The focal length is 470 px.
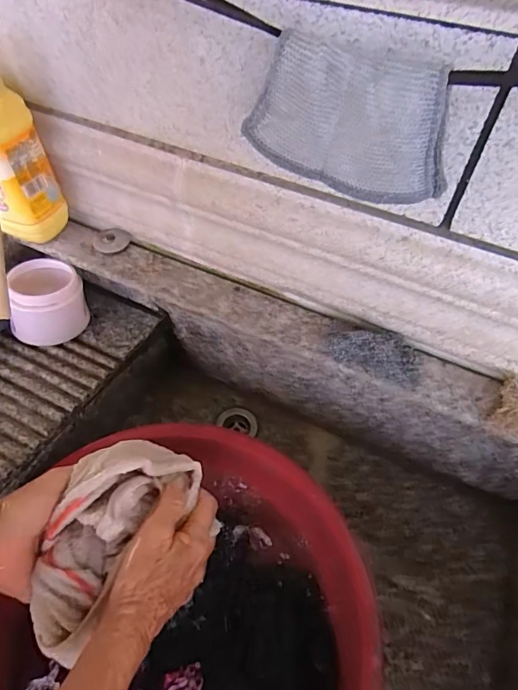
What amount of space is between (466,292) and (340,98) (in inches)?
8.49

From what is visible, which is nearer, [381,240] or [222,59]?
[222,59]

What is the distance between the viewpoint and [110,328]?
25.42 inches

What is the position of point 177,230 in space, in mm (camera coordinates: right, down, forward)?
(-98, -137, 549)

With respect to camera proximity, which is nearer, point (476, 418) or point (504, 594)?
point (476, 418)

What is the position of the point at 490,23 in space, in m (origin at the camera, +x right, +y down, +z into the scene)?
(0.142, -0.197, 0.285)

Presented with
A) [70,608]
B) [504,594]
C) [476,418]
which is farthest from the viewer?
[504,594]

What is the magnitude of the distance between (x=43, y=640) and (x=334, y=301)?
0.395m

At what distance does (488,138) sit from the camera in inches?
13.38

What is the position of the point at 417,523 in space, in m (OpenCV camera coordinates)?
(0.199, 0.225, 0.615)

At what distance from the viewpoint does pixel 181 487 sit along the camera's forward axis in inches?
15.33

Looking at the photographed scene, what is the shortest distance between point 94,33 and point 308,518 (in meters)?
0.525

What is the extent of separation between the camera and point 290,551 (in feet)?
1.695

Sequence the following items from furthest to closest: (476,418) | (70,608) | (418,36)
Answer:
(476,418), (70,608), (418,36)

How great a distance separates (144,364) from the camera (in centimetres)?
66.6

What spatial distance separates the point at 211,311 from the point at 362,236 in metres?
0.194

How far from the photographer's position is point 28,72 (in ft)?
1.583

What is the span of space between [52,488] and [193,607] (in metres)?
0.223

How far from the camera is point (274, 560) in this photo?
1.693 feet

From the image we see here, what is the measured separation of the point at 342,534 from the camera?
0.487m

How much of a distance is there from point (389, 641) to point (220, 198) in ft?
1.679

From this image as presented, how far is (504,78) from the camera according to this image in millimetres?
269

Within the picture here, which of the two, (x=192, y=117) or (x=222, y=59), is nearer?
(x=222, y=59)
